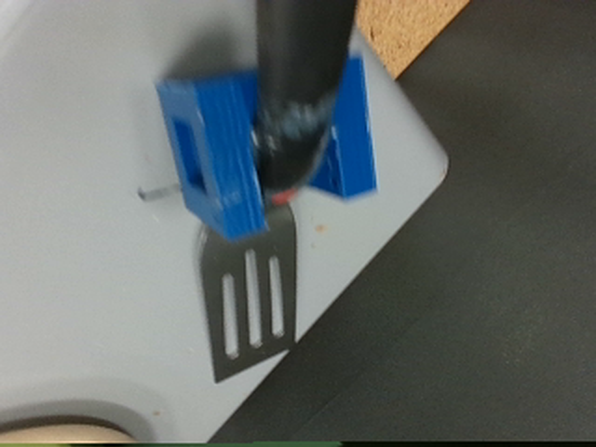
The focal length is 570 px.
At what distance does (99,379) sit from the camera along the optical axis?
22.3 cm

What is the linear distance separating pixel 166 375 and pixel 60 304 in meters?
0.063

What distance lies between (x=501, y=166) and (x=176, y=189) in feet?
1.036

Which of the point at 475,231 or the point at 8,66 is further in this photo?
the point at 475,231

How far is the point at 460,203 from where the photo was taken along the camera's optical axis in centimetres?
44.4

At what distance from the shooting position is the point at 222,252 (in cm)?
21.7

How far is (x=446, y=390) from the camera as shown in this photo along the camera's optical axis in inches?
15.13

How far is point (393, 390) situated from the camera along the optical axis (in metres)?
0.402

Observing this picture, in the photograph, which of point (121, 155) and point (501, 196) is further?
point (501, 196)

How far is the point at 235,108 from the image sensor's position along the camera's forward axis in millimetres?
146

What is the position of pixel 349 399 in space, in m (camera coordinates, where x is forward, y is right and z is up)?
(0.415, 0.031, -0.129)

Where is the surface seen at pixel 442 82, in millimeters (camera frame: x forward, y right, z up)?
(515, 122, 124)

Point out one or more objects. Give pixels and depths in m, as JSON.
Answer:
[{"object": "spatula", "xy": [248, 306], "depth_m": 0.245}]

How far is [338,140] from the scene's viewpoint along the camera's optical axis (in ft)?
0.536

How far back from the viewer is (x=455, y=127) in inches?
19.04

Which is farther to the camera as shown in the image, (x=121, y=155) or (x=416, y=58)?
(x=416, y=58)

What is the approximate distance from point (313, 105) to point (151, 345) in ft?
0.435

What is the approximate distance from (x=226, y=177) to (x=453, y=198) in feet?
1.079
